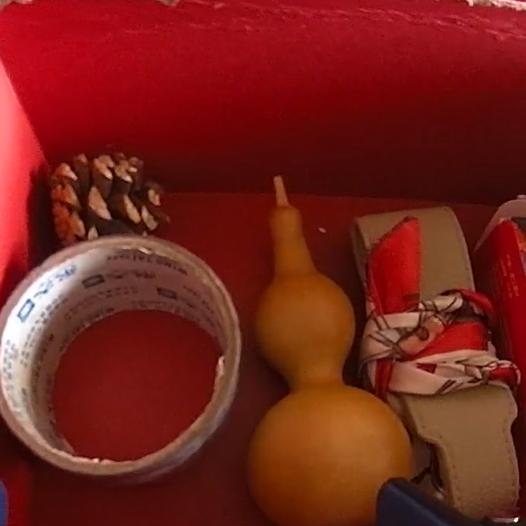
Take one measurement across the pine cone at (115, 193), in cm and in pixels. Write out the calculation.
True size ≈ 4.6 cm
Edges: (48, 204), (160, 187)
Size in pixels = √((160 - 48)² + (204 - 187)²) = 113 px
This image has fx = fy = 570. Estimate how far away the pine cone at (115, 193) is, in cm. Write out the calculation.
Depth = focal length · true size / size in pixels = 570 · 4.6 / 113 = 23.2 cm
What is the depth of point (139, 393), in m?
0.239
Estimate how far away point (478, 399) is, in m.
0.199
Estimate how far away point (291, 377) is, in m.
0.212
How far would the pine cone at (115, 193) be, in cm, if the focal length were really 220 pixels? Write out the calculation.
Depth = focal length · true size / size in pixels = 220 · 4.6 / 113 = 9.0 cm
